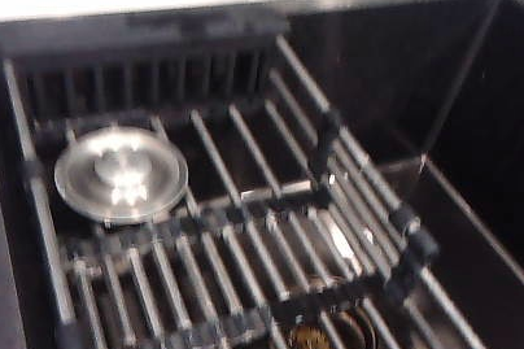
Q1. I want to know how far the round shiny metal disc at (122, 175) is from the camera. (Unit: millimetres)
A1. Its depth is about 388mm.

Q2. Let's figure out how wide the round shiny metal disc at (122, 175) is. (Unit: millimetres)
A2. Somewhere near 85mm.

